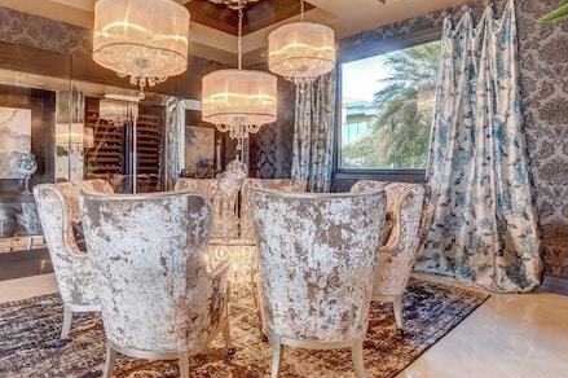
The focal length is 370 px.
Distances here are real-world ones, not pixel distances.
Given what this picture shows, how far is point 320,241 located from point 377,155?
3.41 meters

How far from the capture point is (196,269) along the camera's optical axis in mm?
1731

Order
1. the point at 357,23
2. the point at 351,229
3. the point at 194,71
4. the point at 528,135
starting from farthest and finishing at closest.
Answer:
the point at 194,71 > the point at 357,23 > the point at 528,135 > the point at 351,229

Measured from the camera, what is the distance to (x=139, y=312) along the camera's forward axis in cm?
171

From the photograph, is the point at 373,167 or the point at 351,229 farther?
the point at 373,167

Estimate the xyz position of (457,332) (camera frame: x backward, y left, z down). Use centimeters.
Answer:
(-284, -122, 102)

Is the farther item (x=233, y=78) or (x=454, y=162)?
(x=454, y=162)

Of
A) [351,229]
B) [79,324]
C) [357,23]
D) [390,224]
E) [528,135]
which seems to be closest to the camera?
[351,229]

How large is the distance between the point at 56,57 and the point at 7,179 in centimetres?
155

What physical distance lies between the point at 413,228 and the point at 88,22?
431 cm

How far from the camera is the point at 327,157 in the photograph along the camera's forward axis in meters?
5.23

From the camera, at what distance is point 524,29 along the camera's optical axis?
378cm

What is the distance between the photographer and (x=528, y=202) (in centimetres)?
375

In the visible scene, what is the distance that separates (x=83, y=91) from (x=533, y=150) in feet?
16.0

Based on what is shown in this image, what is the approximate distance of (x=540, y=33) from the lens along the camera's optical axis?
373cm

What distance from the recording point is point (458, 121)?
418 centimetres

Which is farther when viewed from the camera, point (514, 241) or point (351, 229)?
point (514, 241)

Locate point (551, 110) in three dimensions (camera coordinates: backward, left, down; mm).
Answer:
(-3707, -2502, -753)

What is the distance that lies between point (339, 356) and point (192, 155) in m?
4.11

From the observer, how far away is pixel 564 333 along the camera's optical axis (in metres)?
2.92

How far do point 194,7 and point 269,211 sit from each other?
3.92 m

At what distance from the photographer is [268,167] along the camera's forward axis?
6.16 metres

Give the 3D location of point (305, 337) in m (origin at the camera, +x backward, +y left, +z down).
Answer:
(-1.96, -0.10, 0.76)
